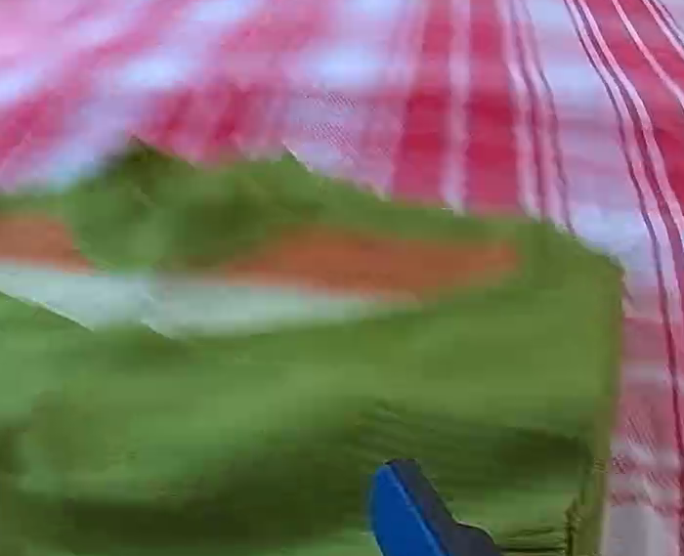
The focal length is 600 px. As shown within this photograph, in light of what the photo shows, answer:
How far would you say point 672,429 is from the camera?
0.201 meters

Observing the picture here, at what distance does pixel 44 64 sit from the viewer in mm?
554

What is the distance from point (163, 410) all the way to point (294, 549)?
0.222 ft

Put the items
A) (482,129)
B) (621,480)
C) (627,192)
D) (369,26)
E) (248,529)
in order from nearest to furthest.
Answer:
(248,529) → (621,480) → (627,192) → (482,129) → (369,26)

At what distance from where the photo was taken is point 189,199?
30.9 cm

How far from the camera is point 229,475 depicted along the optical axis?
17.2 cm

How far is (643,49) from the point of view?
0.448m

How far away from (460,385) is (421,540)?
110mm

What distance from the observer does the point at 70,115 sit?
0.436 metres

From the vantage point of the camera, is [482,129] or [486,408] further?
[482,129]

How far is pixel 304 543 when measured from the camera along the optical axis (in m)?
0.158

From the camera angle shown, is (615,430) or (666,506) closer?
(666,506)

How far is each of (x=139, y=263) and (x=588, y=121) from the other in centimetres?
28.9

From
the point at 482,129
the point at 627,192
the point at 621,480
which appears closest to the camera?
the point at 621,480

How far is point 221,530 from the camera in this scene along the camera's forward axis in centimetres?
16.1

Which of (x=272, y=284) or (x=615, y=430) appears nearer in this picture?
(x=615, y=430)

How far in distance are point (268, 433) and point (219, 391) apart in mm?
30

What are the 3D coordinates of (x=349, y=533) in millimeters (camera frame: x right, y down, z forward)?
(5, 71, 160)

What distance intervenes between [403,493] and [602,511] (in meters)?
0.112

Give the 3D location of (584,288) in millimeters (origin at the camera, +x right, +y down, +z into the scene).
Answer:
(106, 4, 245)

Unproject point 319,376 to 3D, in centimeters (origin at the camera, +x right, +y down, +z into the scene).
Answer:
(-0.8, 3.4, 20.9)

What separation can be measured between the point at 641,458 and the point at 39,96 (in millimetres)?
528

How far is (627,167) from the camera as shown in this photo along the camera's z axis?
321 mm
